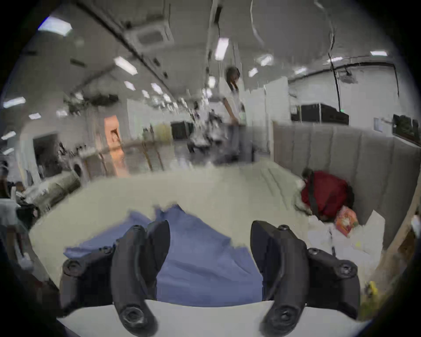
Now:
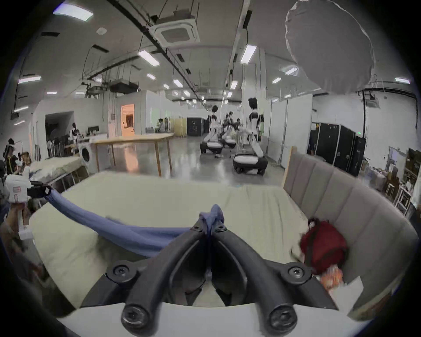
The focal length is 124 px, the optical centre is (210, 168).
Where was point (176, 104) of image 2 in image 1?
[158, 110]
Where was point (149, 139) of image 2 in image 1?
[137, 142]
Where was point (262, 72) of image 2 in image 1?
[238, 65]
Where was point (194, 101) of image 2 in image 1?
[175, 104]
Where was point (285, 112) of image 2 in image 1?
[264, 99]
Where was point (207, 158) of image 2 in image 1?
[197, 157]
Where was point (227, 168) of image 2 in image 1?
[218, 161]
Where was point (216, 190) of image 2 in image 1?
[209, 171]
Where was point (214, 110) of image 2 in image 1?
[195, 107]
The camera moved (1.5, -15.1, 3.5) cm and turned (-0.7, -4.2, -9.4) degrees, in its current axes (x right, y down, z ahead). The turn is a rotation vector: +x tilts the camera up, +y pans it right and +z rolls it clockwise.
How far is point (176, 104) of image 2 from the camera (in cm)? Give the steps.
Same point in image 1: (158, 110)
Lens distortion: too large to triangulate
Depth ≈ 828.4 cm
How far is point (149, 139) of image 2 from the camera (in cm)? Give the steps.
Same point in image 1: (137, 142)
Lens distortion: too large to triangulate
Depth ≈ 172.8 cm
